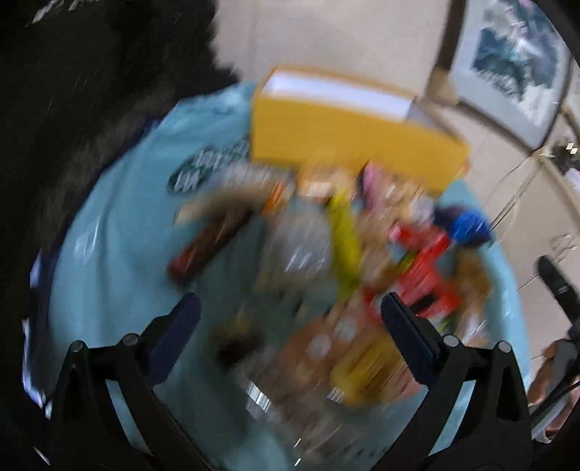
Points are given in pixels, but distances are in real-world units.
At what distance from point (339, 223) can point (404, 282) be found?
0.090 metres

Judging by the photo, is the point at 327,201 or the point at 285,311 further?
the point at 327,201

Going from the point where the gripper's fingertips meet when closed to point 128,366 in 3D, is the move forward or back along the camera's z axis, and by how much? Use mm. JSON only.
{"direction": "back", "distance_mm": 83}

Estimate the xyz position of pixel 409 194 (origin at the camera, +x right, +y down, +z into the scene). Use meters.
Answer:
(0.161, -0.048, 0.265)

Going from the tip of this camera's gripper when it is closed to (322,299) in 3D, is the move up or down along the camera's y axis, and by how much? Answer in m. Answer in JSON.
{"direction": "down", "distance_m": 0.033}

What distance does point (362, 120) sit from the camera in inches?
9.24

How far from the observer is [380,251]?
8.65 inches

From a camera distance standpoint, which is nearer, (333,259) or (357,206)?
(333,259)

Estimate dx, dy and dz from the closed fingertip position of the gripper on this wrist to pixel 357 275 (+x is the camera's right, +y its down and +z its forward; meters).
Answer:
(0.057, 0.002, 0.046)

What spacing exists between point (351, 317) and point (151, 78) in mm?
570

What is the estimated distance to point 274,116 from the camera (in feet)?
0.799

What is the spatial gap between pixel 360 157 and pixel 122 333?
0.349 meters

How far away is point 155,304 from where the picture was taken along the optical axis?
0.603 feet

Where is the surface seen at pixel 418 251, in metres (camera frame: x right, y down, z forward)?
(0.148, 0.024, 0.224)

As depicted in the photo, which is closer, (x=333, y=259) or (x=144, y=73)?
(x=333, y=259)

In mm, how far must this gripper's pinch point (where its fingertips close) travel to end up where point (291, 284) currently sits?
65

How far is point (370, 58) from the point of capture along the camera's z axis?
396 millimetres

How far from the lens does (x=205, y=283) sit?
207mm

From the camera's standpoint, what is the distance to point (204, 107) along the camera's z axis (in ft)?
1.321

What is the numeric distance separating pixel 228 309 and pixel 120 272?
0.439 feet

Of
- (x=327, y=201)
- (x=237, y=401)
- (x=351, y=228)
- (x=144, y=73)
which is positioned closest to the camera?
(x=237, y=401)

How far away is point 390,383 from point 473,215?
251mm

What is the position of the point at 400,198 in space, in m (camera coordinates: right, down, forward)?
(0.145, -0.042, 0.263)

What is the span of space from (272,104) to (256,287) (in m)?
0.203

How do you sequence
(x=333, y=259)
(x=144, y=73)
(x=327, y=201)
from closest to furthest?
1. (x=333, y=259)
2. (x=327, y=201)
3. (x=144, y=73)

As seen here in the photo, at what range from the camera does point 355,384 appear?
13.7cm

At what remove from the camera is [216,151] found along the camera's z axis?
33.7 centimetres
